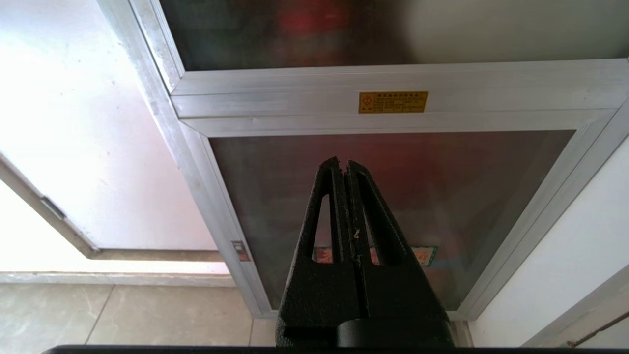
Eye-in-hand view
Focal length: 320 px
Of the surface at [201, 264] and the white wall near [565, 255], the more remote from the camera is the surface at [201, 264].
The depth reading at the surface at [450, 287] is 84 centimetres.
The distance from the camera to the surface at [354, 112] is 46 centimetres.
